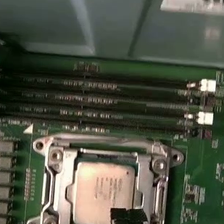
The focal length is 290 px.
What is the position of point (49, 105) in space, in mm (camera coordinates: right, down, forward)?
(-43, -5, 197)

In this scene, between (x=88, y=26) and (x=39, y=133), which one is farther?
(x=39, y=133)

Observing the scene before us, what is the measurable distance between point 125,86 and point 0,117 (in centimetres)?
8.9

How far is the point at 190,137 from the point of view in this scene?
0.20 metres

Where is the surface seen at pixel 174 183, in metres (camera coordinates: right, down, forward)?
(0.043, 0.049, 0.199)

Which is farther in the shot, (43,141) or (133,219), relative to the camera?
(43,141)

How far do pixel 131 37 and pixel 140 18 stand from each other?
3.0 centimetres

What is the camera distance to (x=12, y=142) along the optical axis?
19.2 centimetres

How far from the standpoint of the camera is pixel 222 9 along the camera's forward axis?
0.09 m

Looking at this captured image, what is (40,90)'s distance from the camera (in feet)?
0.65

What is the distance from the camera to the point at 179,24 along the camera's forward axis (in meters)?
0.11

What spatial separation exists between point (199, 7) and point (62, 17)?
6.2cm

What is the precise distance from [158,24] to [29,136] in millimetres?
125

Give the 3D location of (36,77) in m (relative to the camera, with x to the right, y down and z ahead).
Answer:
(-0.052, -0.024, 0.197)

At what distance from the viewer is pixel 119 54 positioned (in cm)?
18.1

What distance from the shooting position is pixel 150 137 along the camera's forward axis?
0.20 meters

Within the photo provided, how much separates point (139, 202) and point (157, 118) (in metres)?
0.06

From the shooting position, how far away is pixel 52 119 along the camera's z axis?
0.20m

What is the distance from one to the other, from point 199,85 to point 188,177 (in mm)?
64

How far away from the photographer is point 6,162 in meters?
0.19

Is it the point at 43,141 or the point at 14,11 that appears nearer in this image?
the point at 14,11
